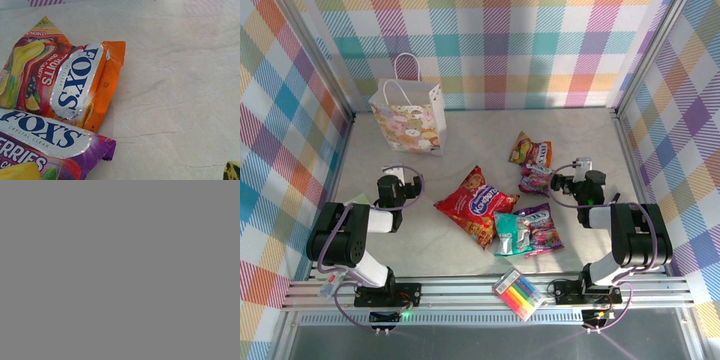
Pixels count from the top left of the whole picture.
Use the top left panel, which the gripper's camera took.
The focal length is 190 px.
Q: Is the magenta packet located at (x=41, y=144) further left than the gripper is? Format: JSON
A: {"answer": true}
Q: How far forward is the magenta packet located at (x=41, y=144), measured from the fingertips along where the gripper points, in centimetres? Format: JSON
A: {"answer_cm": 5.1}
